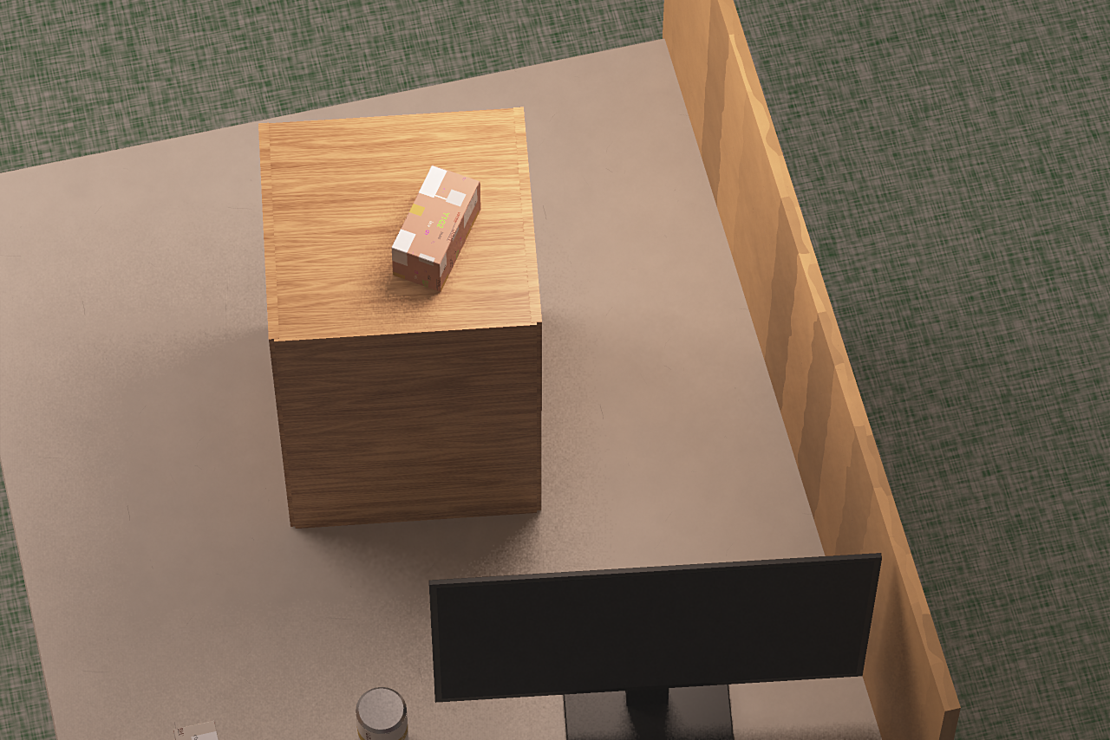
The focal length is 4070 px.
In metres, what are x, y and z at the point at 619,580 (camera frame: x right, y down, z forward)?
(0.080, 0.261, 5.029)

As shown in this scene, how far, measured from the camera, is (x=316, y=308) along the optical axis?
5.093 m

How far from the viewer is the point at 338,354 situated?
511.1 cm

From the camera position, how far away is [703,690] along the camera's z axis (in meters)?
5.394

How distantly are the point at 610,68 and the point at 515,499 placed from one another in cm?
73.9

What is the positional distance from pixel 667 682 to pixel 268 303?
73.3 centimetres

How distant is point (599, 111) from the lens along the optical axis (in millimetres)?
5849

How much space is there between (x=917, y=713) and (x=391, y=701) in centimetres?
68.5

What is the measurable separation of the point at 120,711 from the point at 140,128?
1.713m

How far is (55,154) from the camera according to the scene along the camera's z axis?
6.836m

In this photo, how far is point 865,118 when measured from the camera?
6.878 meters

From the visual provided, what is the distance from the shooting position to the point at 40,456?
5572 millimetres

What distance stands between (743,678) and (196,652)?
28.94 inches

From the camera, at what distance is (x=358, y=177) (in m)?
5.187

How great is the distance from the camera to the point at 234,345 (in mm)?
5658

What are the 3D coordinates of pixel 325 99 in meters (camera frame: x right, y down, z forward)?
(-0.388, -0.459, 6.892)

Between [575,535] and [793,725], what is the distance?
0.402 meters

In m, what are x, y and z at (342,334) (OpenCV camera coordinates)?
(-0.265, -0.044, 5.074)
